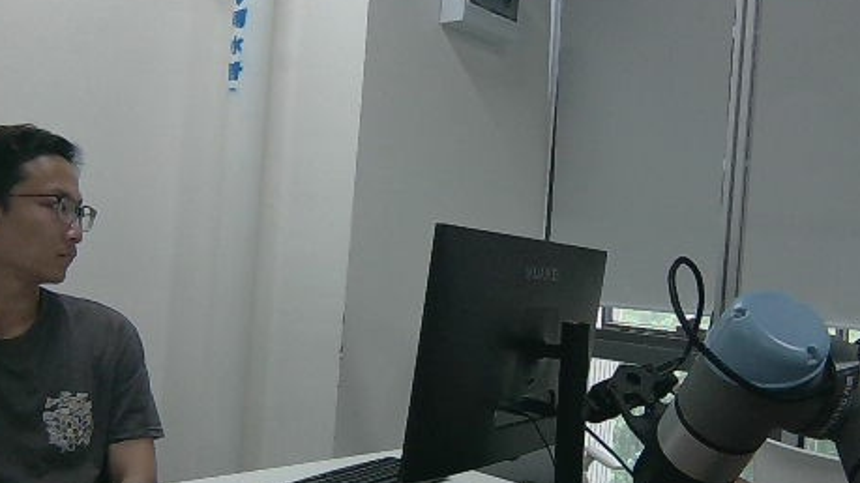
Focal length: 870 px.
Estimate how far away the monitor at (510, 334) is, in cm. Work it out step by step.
Real size ~ 31.3 cm
Edges: (492, 463), (524, 238)
Apparent size = sqrt((524 - 492)**2 + (463 - 238)**2) = 227 px
Distance = focal length * real size / apparent size = 870 * 31.3 / 227 = 120.0 cm
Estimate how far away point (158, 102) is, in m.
2.497
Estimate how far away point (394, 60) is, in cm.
250.3
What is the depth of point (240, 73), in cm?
253.3
